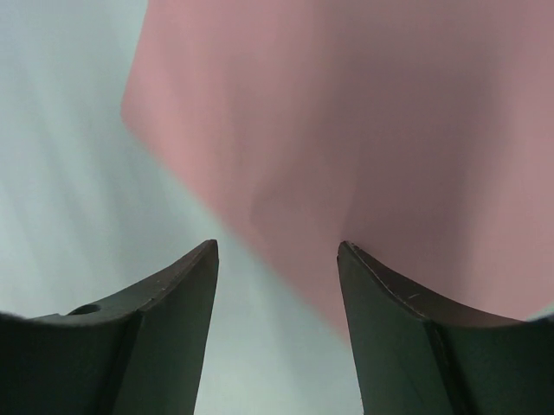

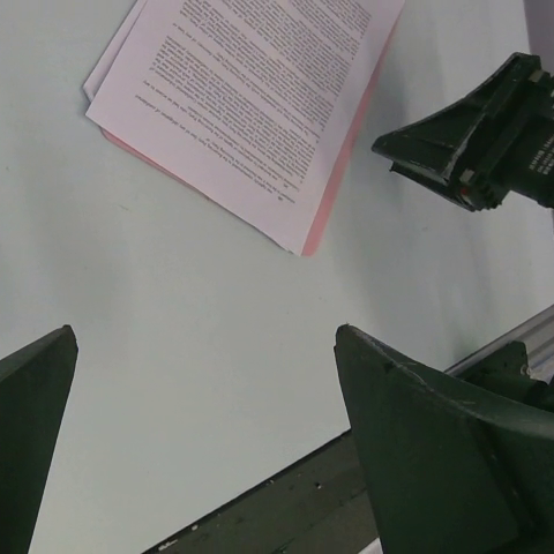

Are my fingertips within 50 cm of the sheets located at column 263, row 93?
yes
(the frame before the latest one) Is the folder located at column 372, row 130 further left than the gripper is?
no
